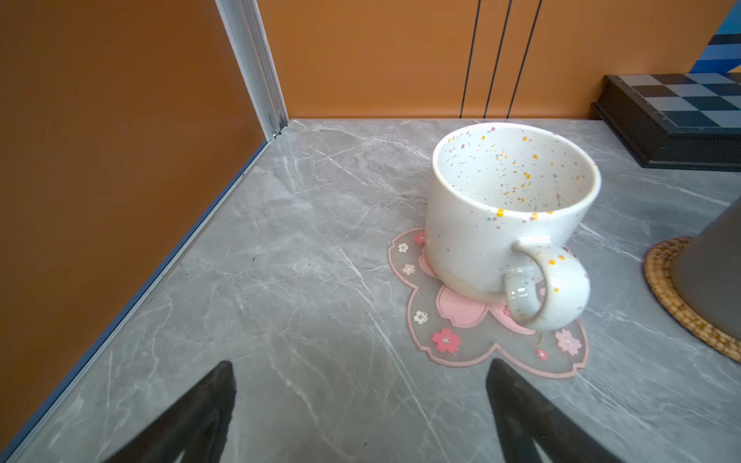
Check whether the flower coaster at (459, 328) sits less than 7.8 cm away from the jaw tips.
no

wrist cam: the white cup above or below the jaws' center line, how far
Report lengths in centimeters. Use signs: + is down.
-2.7

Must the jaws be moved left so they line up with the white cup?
no

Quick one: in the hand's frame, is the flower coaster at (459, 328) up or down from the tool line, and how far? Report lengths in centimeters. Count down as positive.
5.9

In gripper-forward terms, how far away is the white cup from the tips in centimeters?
13.1

